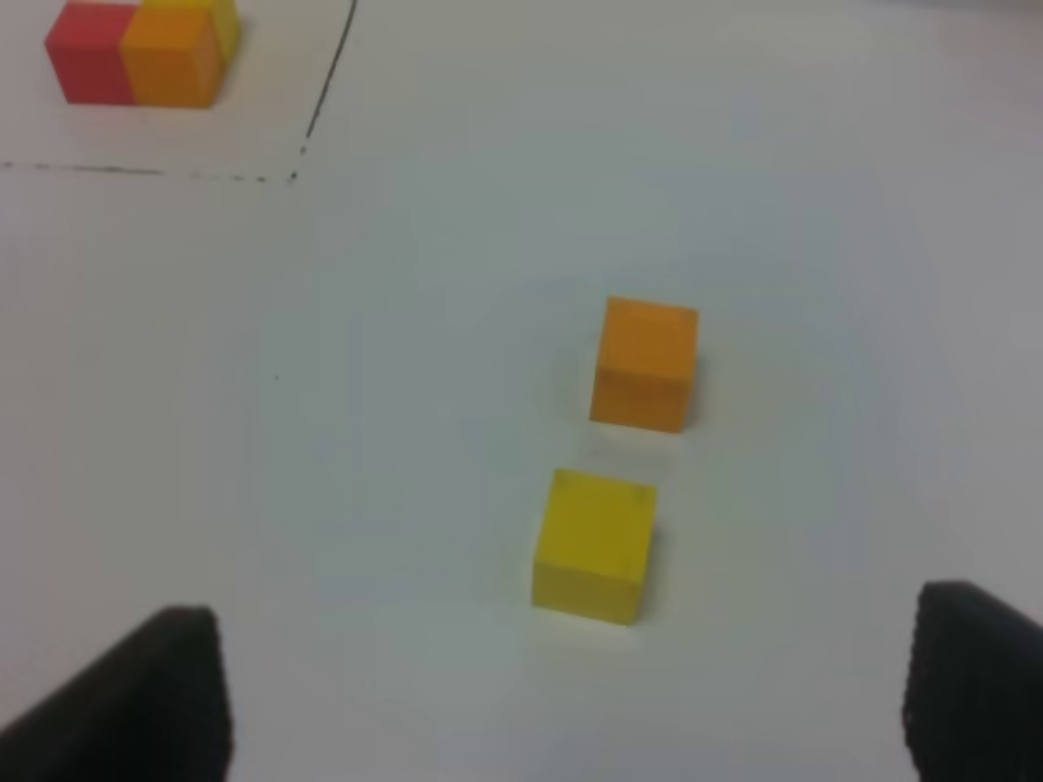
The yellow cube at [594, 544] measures 4.0 centimetres across.
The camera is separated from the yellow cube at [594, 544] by 36.3 centimetres.
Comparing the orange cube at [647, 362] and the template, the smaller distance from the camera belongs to the orange cube.
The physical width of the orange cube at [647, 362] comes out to 4.1 centimetres.
